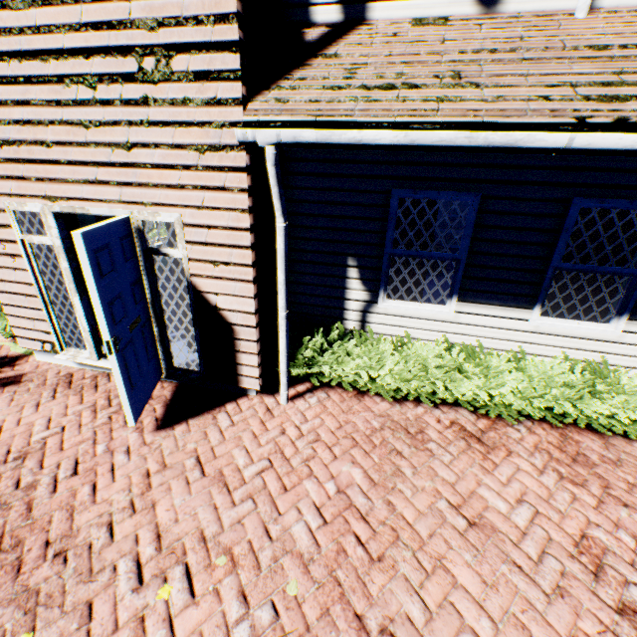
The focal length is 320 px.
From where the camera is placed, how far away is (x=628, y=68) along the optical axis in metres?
2.55

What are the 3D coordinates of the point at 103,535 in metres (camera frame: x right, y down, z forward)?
(-1.89, 1.91, 2.80)

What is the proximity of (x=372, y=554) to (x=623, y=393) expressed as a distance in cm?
351

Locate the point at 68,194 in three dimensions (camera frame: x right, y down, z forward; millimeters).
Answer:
(-2961, -1466, 3768)

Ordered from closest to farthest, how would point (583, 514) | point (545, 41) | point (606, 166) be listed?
point (545, 41), point (583, 514), point (606, 166)

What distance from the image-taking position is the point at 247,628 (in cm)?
225

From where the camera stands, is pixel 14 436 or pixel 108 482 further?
pixel 14 436

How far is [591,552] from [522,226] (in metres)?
3.31

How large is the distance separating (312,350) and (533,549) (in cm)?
307

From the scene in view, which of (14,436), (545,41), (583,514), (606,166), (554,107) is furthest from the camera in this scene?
(14,436)

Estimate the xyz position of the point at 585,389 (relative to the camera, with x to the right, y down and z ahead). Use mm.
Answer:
(3178, 846, 3787)

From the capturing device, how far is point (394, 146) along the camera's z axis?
8.52ft

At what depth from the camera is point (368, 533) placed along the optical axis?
112 inches

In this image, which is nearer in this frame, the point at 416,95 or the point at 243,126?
the point at 416,95

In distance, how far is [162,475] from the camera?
11.0 feet

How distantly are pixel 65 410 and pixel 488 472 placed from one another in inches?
208

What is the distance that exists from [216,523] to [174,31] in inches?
174

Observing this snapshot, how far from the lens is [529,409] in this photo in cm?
396

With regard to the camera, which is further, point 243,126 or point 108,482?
point 108,482

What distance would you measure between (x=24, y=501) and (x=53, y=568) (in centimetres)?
91

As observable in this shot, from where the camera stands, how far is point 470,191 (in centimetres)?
381

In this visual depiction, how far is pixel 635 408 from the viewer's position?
3.76m

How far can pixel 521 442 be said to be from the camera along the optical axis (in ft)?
12.5
